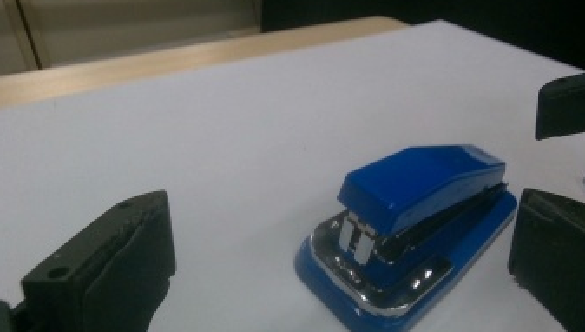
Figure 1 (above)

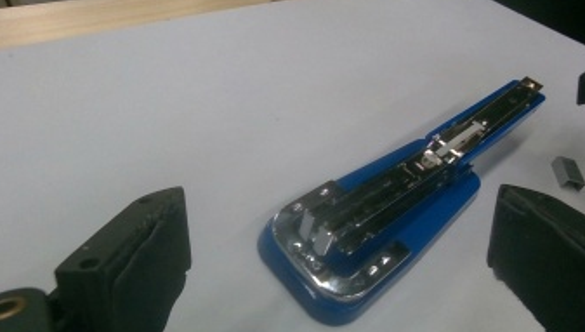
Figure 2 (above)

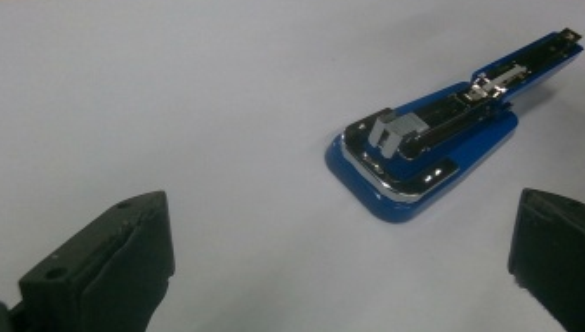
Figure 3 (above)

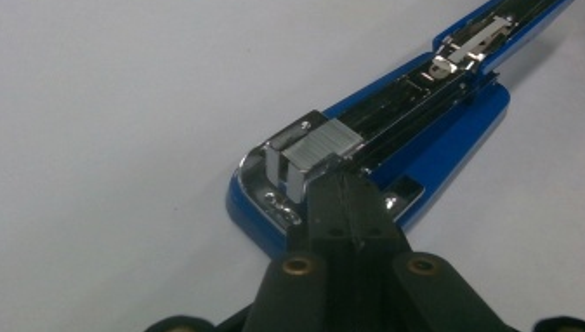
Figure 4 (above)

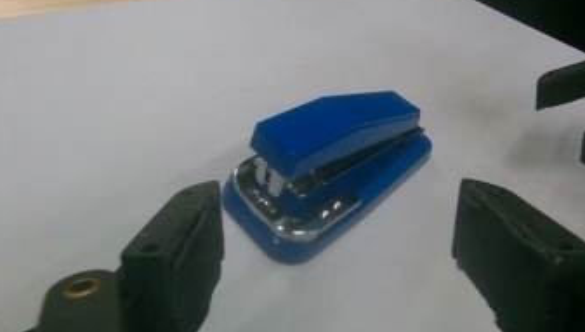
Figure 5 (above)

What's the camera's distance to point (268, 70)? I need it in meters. 0.285
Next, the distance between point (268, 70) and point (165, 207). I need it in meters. 0.215
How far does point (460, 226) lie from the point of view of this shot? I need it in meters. 0.093
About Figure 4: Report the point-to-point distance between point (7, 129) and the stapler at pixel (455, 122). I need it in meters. 0.188
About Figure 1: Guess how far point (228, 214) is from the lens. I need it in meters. 0.195
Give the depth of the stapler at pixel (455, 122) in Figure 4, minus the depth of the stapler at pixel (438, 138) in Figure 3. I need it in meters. -0.037
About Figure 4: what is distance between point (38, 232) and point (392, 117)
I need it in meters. 0.129
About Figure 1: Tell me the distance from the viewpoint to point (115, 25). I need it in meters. 1.344
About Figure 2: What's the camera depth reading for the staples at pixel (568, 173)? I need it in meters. 0.245
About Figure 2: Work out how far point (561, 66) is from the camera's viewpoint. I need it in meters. 0.379
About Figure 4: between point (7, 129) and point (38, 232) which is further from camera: point (7, 129)
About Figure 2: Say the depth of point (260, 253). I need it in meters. 0.172
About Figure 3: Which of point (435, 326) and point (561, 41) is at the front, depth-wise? point (435, 326)
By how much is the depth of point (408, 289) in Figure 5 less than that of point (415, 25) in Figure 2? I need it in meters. 0.215
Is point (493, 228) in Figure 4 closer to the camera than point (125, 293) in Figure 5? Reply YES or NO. NO
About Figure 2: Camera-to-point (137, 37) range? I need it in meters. 0.285
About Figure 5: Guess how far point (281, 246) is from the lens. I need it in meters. 0.168
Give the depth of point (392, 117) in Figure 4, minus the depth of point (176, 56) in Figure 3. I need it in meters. -0.110
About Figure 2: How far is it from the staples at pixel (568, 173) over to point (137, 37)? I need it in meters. 0.317
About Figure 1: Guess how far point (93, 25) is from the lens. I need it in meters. 1.298
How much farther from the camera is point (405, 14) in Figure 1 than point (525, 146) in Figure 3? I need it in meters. 0.787
